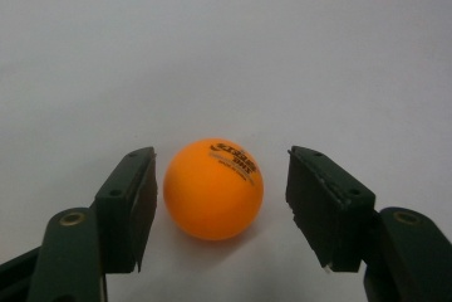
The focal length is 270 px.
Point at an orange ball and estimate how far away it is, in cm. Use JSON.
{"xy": [212, 179], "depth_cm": 9.5}
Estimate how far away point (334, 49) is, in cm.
18.3
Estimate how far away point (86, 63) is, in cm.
16.4
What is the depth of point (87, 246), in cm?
5.7
